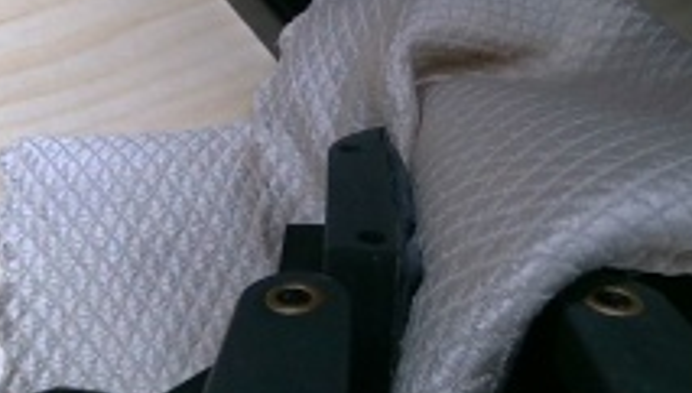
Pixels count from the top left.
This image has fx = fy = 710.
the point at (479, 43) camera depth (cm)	9.7
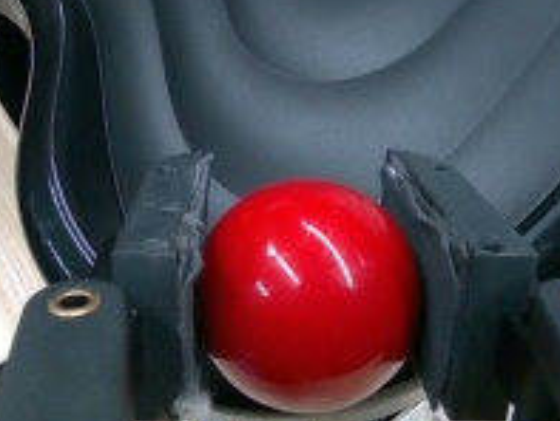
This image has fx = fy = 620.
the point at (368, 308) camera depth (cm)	8.4
